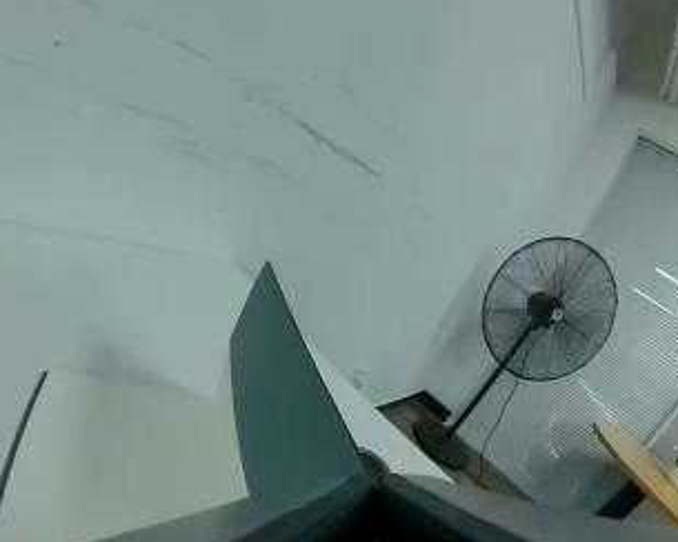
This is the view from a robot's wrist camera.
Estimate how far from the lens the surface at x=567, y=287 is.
roughly 60.7 inches

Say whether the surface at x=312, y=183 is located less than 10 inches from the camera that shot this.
no

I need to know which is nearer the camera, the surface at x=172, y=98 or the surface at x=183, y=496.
the surface at x=183, y=496

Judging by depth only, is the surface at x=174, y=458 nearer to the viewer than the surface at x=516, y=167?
yes

